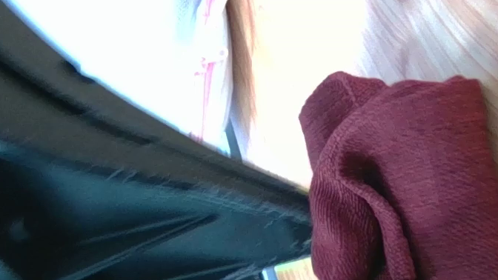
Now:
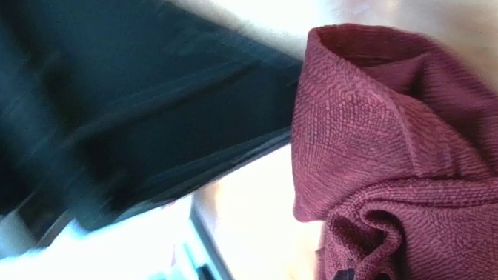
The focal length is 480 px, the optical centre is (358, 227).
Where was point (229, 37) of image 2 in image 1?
moved
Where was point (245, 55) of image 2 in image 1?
moved
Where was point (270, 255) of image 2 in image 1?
hidden
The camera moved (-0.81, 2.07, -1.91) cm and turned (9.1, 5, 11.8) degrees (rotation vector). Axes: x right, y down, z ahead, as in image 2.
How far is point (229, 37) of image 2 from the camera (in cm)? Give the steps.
Same point in image 1: it moved, so can't triangulate
Estimated depth: about 13.1 cm
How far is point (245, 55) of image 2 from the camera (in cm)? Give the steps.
Same point in image 1: it moved, so can't triangulate
Estimated depth: about 13.4 cm
